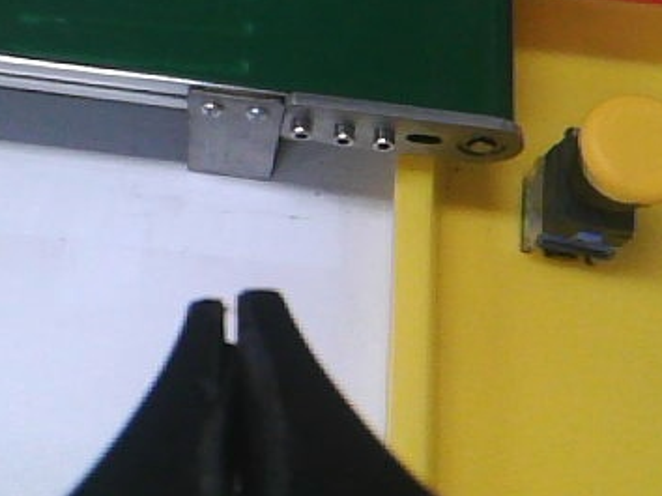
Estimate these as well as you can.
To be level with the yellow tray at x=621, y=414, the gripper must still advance 17.7 centimeters.
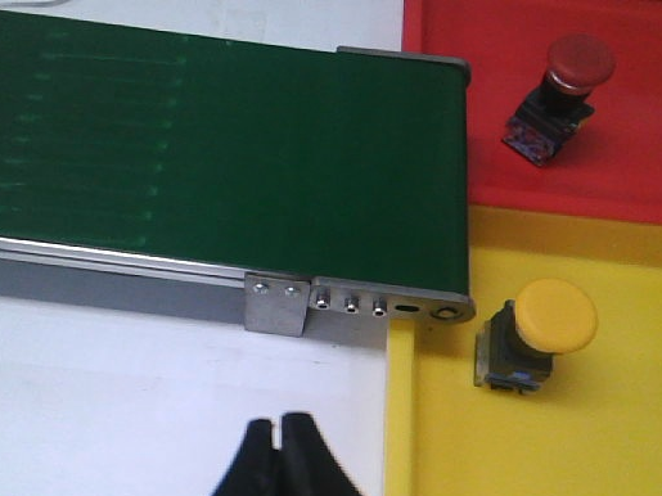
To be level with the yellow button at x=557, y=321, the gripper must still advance 17.5 centimeters.
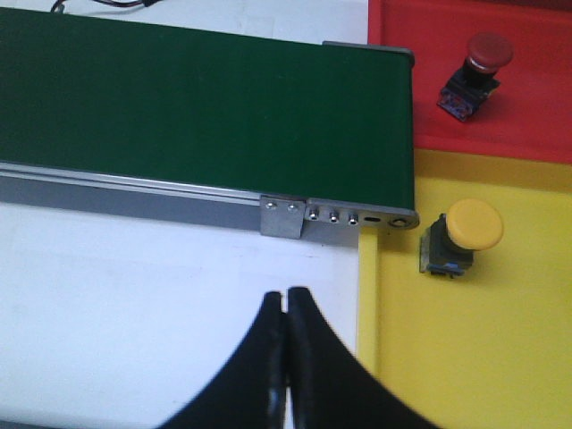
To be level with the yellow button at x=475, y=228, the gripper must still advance 17.7 centimeters.
